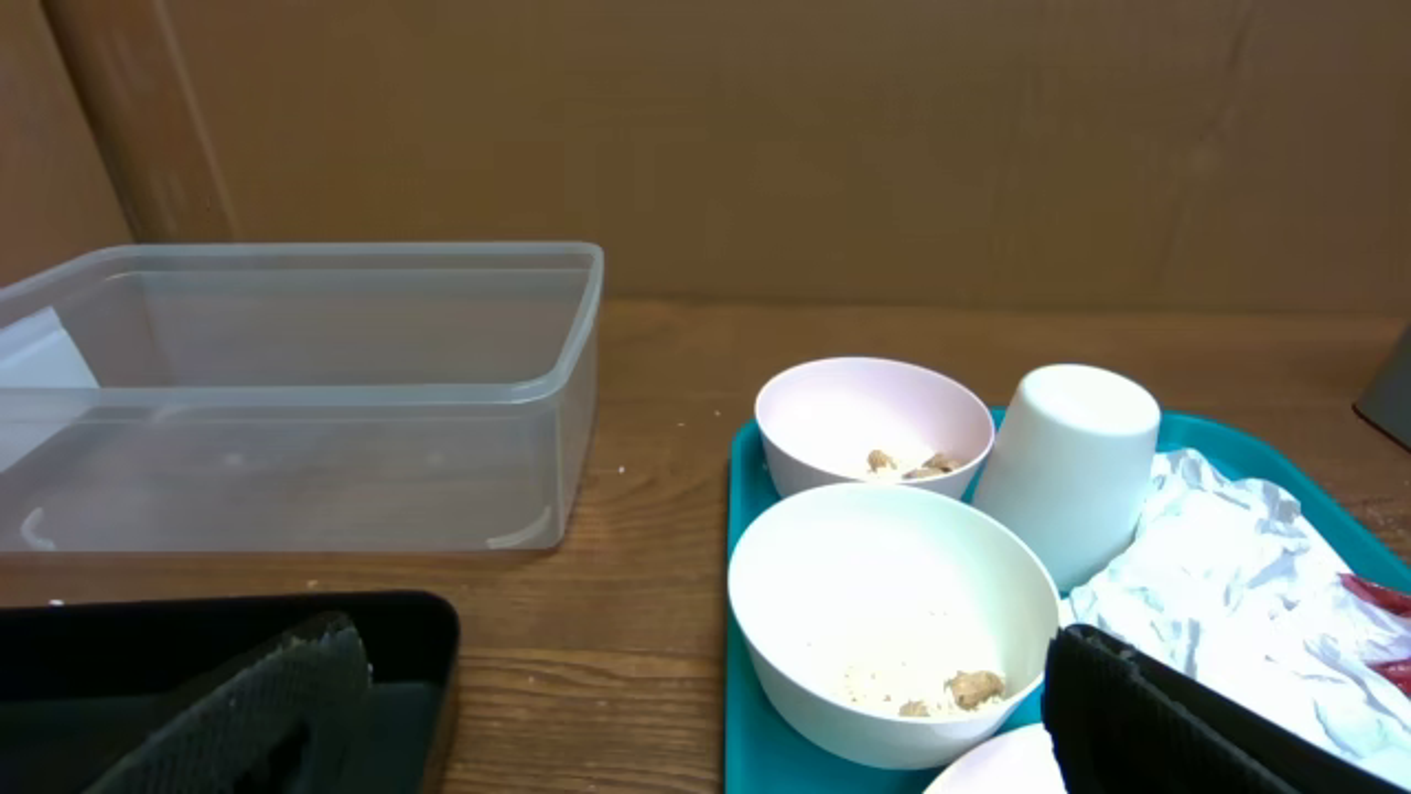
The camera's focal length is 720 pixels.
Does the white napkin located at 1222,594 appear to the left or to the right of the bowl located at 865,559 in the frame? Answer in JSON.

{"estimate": "right"}

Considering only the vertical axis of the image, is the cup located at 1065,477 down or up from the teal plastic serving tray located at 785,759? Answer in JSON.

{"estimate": "up"}

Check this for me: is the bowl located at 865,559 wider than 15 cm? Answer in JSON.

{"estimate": false}

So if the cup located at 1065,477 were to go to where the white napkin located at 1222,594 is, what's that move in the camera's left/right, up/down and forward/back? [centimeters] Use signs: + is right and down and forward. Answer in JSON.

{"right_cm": 4.9, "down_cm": 4.3, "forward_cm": -2.5}

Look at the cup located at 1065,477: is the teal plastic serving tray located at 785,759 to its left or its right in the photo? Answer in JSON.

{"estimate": "left"}

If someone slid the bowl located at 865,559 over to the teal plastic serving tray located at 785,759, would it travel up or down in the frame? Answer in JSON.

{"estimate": "down"}

